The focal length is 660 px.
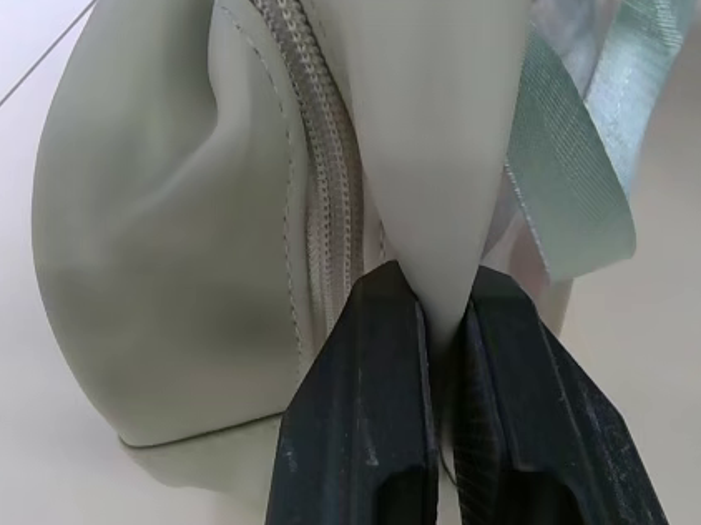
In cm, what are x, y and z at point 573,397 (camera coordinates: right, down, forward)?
(2.3, 1.4, 6.7)

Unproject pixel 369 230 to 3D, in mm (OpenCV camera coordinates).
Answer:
(3, -5, 104)

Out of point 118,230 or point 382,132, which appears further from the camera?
point 118,230

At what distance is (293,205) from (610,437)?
0.185ft

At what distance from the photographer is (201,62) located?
0.104 meters

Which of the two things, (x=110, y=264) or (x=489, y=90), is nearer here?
(x=489, y=90)

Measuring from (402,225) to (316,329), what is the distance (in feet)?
0.131

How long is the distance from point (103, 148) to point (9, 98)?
0.230 metres

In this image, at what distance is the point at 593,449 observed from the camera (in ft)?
0.208

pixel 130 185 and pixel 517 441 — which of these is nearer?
pixel 517 441

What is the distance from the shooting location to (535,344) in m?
0.071

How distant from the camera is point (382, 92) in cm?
7.9

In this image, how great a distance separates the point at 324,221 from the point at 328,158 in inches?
0.43

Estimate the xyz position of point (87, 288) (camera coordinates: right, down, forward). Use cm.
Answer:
(-4.3, 0.4, 10.9)

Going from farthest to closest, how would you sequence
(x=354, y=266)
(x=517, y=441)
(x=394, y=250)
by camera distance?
1. (x=354, y=266)
2. (x=394, y=250)
3. (x=517, y=441)

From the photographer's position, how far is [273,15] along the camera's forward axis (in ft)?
0.293

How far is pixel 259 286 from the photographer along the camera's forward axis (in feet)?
0.365

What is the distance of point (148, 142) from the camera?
10.1 centimetres

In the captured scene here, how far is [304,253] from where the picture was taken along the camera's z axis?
106 mm

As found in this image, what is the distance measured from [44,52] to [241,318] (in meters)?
0.253

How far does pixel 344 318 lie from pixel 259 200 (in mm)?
33

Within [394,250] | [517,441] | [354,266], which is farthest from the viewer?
[354,266]

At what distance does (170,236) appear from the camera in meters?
0.102
